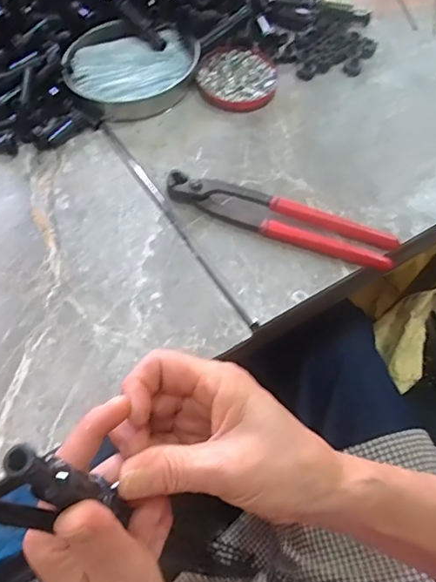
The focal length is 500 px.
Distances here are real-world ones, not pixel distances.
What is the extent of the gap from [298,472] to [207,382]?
6.3cm

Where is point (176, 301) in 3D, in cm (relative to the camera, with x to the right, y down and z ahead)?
(-3.5, 1.0, 40.1)

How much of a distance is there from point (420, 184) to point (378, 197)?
0.134 feet

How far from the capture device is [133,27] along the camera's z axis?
518 mm

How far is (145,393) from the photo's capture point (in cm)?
25.8

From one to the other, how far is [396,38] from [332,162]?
0.201 metres

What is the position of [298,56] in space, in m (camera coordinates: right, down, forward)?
(0.082, -0.243, 0.549)

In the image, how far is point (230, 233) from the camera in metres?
0.438

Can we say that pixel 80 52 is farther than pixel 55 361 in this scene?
Yes

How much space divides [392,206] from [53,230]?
11.86 inches

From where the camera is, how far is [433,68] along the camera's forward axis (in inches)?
22.42

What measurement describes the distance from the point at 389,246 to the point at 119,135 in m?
0.266

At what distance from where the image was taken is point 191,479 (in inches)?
9.45

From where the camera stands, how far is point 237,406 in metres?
0.253

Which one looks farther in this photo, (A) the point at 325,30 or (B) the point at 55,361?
(A) the point at 325,30

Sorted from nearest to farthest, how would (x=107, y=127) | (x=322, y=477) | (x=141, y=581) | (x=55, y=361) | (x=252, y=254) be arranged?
(x=141, y=581) → (x=322, y=477) → (x=55, y=361) → (x=252, y=254) → (x=107, y=127)

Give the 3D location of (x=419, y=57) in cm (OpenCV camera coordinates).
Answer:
(21.5, -25.1, 57.9)

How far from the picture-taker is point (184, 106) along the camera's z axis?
50.9 cm

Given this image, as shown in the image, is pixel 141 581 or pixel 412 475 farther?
pixel 412 475

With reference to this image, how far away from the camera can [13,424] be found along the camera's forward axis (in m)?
0.338

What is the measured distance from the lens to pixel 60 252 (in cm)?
41.2

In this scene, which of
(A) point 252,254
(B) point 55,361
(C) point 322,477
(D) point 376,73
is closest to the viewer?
(C) point 322,477

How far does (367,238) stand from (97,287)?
0.231 m
